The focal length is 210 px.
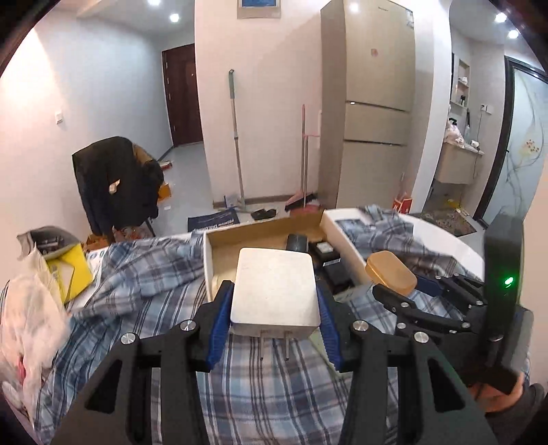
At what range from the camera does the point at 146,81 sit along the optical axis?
2276mm

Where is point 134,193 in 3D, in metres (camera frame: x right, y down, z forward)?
(-0.919, -0.247, 1.149)

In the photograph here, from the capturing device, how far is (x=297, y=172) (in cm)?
175.4

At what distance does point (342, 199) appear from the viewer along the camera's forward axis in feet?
4.708

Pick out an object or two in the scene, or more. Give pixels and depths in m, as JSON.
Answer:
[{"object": "cardboard box", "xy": [219, 245], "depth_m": 0.395}, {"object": "wall charger", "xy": [276, 291], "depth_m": 0.109}]

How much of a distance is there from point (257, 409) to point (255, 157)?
1668mm

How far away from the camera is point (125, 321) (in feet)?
0.867

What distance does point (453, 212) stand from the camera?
6.006ft

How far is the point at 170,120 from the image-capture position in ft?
11.342

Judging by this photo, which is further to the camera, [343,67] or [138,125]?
[138,125]

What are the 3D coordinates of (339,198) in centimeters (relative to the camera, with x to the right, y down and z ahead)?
(46.4, -23.4, 142.8)

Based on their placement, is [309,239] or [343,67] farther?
[343,67]

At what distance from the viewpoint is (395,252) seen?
1.125 ft

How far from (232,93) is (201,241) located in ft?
4.448

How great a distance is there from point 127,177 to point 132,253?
1.063m

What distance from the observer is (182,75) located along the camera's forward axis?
292.1cm

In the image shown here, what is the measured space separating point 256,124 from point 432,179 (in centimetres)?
159.9

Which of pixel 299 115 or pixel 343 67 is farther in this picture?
pixel 299 115
